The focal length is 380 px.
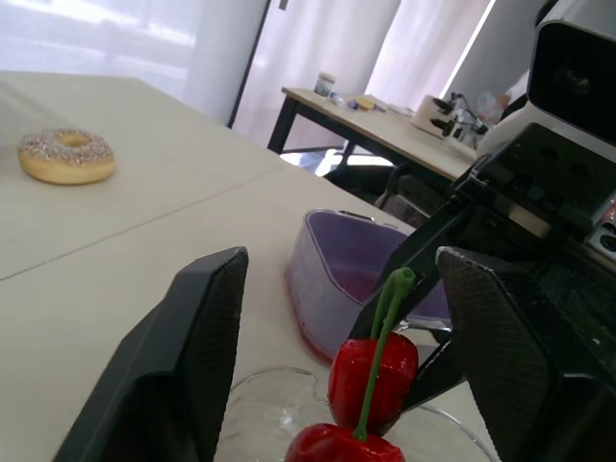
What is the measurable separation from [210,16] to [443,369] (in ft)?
3.805

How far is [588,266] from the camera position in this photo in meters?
0.112

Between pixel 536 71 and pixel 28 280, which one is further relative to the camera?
pixel 28 280

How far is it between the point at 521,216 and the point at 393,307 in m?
0.055

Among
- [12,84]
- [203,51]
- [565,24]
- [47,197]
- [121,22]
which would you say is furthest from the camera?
[203,51]

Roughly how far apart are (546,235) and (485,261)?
50mm

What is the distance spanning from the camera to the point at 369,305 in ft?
0.371

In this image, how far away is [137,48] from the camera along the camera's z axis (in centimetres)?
88.3

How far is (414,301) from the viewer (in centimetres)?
11.8

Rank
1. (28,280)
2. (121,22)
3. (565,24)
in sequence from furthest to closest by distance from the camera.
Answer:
(121,22) → (28,280) → (565,24)

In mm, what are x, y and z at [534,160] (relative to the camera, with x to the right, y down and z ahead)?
(72, -23, 120)

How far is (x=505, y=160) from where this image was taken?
0.402 ft

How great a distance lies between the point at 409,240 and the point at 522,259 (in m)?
0.038

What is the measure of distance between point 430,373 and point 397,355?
0.017 m

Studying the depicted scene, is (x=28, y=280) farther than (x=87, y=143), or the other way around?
(x=87, y=143)

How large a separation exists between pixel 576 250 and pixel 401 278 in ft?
0.194

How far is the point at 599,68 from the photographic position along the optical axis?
0.097 metres

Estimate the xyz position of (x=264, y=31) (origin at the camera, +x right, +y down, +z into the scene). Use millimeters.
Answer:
(-154, -680, 1282)

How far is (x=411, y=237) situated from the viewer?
13.0 cm

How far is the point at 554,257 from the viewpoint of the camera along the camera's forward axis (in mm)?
119

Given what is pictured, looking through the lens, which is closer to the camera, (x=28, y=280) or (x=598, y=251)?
(x=598, y=251)

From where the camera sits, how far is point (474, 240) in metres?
0.129

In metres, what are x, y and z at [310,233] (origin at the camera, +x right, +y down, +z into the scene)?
(0.001, 0.002, 0.324)
